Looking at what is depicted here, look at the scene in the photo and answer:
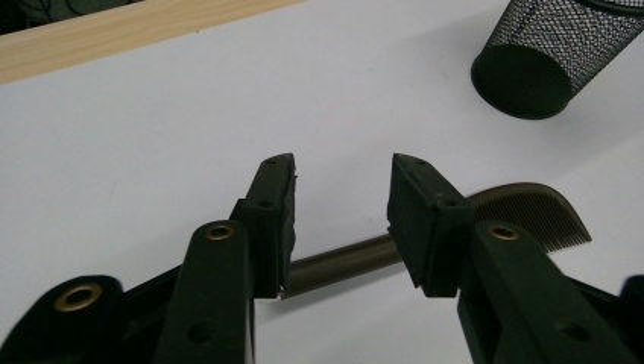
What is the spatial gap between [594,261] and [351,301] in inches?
6.44

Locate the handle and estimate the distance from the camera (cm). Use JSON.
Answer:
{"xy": [342, 263], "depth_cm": 19.2}

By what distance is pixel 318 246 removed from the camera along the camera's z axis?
21.4 cm

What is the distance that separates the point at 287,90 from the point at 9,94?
220 mm

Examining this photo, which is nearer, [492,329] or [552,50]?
[492,329]

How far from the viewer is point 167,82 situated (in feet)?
0.895

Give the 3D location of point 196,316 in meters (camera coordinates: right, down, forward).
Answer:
(-0.020, 0.021, 0.051)

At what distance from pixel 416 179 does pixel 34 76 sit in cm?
33.2

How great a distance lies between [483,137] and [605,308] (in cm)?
21.5

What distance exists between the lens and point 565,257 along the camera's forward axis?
0.216 meters

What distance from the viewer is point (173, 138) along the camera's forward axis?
248mm

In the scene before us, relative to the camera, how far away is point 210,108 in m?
0.262

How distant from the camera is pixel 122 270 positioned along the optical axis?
202 millimetres

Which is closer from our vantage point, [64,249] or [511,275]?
[511,275]

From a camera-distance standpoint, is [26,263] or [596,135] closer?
[26,263]

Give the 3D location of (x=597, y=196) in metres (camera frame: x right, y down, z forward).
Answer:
(0.200, 0.010, 0.238)

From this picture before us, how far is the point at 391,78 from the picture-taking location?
0.932ft

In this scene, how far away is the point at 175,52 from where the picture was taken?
0.949ft
